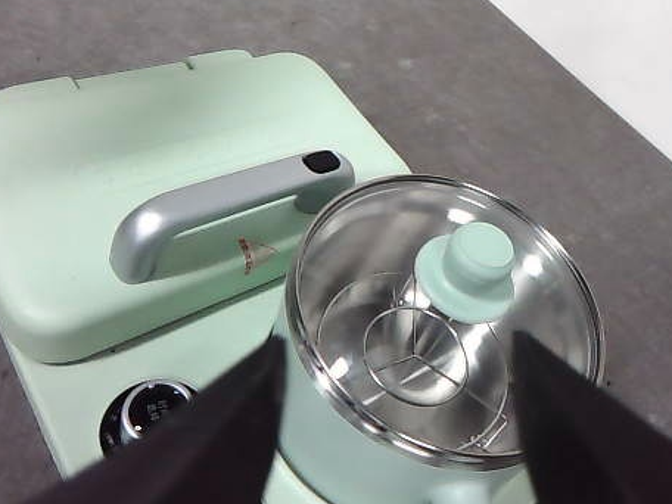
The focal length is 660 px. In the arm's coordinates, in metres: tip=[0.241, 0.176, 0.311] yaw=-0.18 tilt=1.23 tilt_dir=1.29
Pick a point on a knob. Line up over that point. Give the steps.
Knob: pixel (463, 267)
Where the gripper would land: below the image
Offset right in the image ≈ 0.056 m
Offset up in the image ≈ 0.120 m
Image right, in the arm's axes = (cos(yaw), sin(yaw)) = (cos(-0.18), sin(-0.18)) = (0.984, -0.179)
Image up, in the arm's axes = (-sin(yaw), cos(yaw)) = (0.179, 0.984)
Move = offset right * image right + offset up * image up = 0.056 * (0.984, -0.179) + 0.120 * (0.179, 0.984) = (0.077, 0.108) m
New position = tip + move = (0.241, 0.176) + (0.077, 0.108) = (0.318, 0.284) m
Distance to move = sqrt(0.077^2 + 0.108^2) = 0.133 m
Lined up before the move (within 0.02 m)? 0.133 >= 0.02, so no
